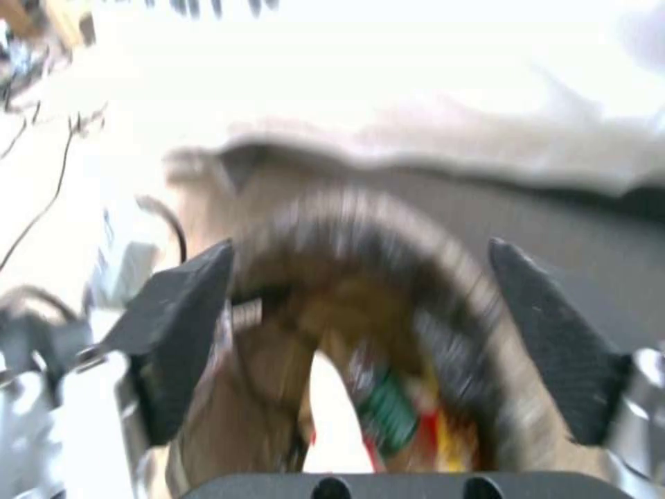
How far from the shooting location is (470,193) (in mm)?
552
